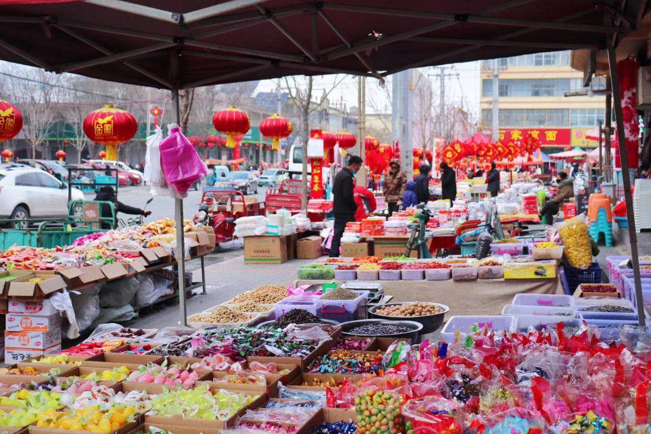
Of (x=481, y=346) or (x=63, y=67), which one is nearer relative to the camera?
(x=481, y=346)

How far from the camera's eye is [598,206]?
14250 mm

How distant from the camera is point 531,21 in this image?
4.53m

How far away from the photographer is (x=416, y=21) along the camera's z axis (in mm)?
4859

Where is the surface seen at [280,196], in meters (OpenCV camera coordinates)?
(-1.39, -0.64, 19.53)

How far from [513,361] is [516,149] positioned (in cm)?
3220

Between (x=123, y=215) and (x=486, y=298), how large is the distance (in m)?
23.7

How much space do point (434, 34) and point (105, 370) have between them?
371 centimetres

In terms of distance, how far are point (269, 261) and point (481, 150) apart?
2136cm

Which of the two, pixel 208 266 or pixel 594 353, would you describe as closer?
pixel 594 353

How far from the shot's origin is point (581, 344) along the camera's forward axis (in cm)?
399

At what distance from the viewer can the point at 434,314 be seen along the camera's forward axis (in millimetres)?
6164

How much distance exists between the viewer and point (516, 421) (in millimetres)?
3000

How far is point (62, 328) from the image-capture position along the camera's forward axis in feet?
25.7

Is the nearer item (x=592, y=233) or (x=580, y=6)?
(x=580, y=6)

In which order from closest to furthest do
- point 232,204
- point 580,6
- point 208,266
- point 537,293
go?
point 580,6 < point 537,293 < point 208,266 < point 232,204

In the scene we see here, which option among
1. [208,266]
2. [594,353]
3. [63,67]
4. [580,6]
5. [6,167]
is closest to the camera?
[594,353]

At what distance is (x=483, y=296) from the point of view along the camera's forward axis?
797cm

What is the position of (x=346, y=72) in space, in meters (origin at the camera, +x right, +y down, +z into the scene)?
(0.20, -1.42, 6.20)

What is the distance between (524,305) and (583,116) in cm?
6777

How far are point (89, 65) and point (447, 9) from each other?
10.2ft

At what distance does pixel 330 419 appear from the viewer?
11.8ft

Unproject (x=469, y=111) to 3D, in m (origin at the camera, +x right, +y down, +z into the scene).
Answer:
(16.57, -12.19, 72.88)
